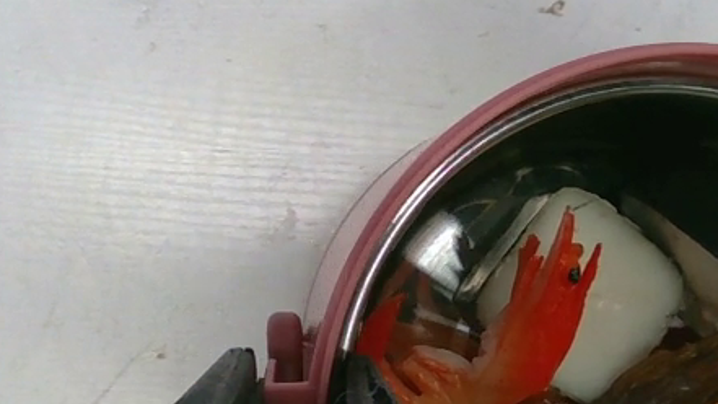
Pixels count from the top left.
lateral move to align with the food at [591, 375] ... Right: 63 mm.
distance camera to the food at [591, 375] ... 155 mm.
